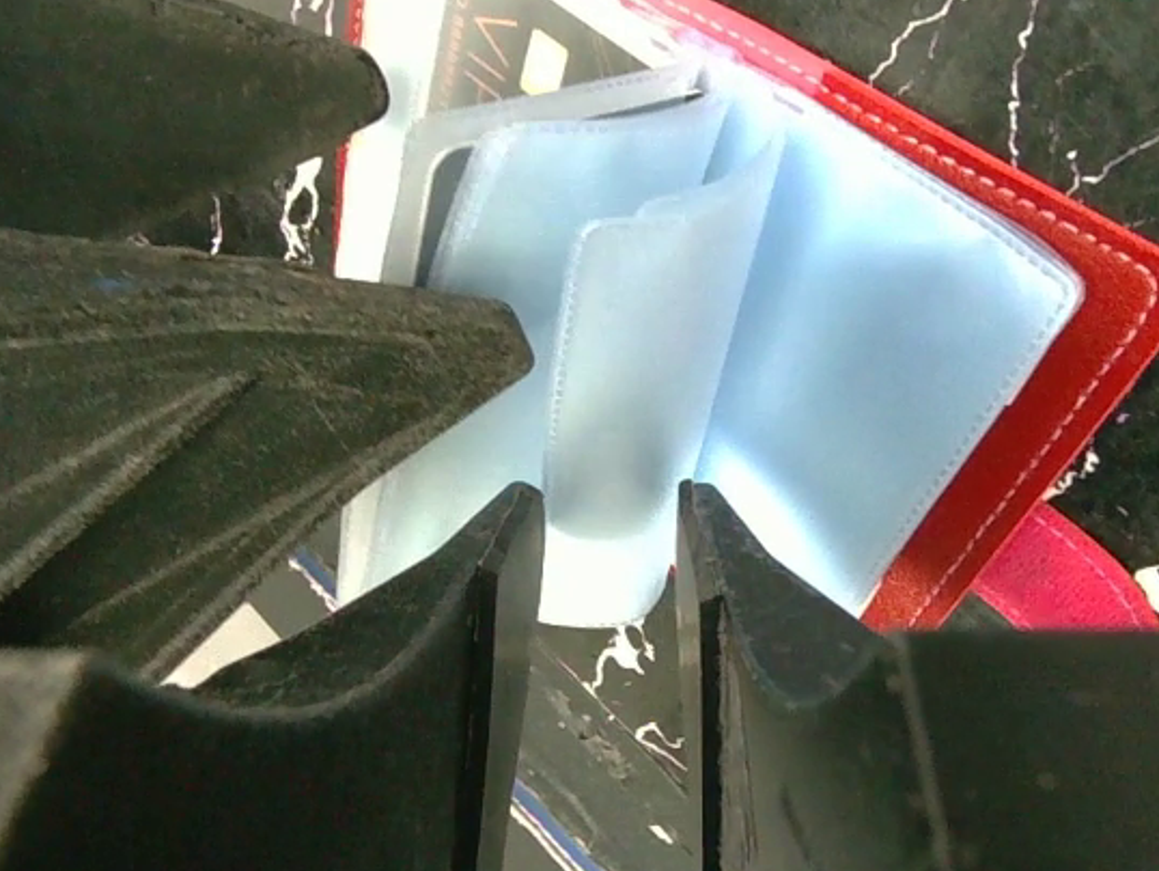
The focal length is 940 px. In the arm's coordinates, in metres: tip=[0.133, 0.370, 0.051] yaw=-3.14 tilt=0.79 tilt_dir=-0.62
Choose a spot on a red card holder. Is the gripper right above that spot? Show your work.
Red card holder: at (1136, 279)
Spot straight below the gripper: (603, 501)
Error right in the picture: about 0.063 m
Error up in the picture: about 0.043 m
Picture right, in the arm's axes = (cos(yaw), sin(yaw)) = (cos(-3.14), sin(-3.14)) = (-1.000, -0.002)
Picture up, in the arm's axes = (-sin(yaw), cos(yaw)) = (0.002, -1.000)
Move = error right * picture right + error up * picture up = 0.063 * (-1.000, -0.002) + 0.043 * (0.002, -1.000) = (-0.063, -0.043) m
Target = tip + move = (0.133, 0.370) + (-0.063, -0.043) = (0.070, 0.327) m
Distance to move = sqrt((-0.063)^2 + (-0.043)^2) = 0.076 m
Lined up (within 0.02 m)? 0.076 >= 0.02, so no
